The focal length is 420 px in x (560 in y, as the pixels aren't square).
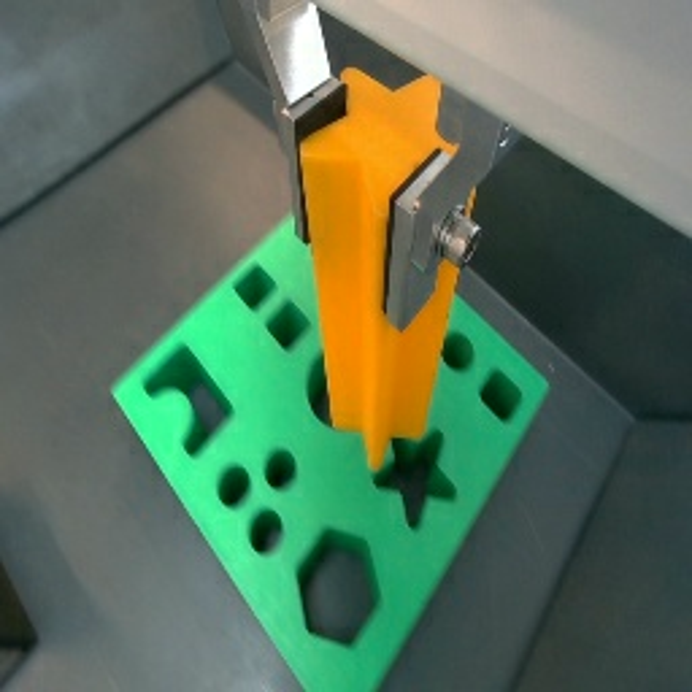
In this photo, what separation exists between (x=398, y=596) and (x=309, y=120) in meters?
0.214

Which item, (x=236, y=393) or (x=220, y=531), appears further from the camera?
(x=236, y=393)

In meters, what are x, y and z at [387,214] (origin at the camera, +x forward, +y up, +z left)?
(0.113, 0.026, -0.013)

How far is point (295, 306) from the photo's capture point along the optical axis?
0.333 metres

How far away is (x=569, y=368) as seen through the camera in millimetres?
374

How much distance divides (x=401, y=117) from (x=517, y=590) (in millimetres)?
278

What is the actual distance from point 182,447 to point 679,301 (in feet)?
1.155

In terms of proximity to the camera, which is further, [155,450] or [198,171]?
[198,171]

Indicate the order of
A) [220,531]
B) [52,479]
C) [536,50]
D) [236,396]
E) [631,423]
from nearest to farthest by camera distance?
[536,50] < [220,531] < [236,396] < [52,479] < [631,423]

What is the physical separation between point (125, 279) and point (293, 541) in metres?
0.258

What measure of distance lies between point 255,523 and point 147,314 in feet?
0.634

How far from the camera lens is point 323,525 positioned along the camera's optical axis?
0.883 ft

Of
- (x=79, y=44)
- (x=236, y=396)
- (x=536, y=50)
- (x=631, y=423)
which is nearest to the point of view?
(x=536, y=50)

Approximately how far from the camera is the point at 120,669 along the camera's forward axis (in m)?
0.279

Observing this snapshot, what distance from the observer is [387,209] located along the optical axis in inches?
4.44

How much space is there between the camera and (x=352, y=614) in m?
0.294

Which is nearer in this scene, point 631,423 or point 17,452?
point 17,452

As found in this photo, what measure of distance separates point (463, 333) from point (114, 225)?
0.345m

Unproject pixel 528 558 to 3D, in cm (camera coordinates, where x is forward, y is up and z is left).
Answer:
(31.3, -11.9, -14.2)

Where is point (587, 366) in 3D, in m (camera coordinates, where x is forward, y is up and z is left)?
(0.369, -0.014, -0.220)

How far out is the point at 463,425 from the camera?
298mm

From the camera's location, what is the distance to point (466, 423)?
11.76 inches

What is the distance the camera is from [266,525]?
0.290 metres
